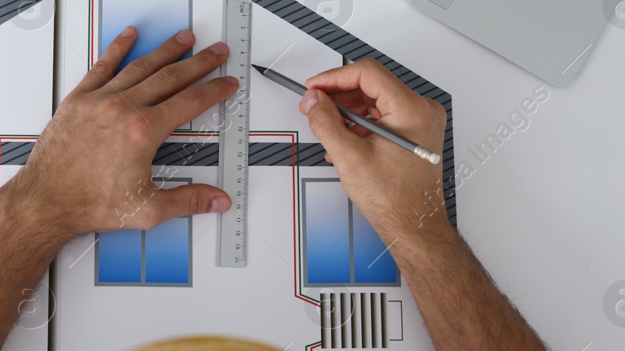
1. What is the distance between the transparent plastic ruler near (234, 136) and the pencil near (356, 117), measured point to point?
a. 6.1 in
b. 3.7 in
b
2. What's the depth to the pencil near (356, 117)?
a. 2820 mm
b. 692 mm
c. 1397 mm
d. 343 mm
b
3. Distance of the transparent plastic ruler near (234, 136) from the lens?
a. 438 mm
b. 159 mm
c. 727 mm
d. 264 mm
c
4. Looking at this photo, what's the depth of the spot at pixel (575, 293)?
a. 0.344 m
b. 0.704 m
b
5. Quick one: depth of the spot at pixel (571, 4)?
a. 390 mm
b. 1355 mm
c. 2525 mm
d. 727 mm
d
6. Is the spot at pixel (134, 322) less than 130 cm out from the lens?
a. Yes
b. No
a
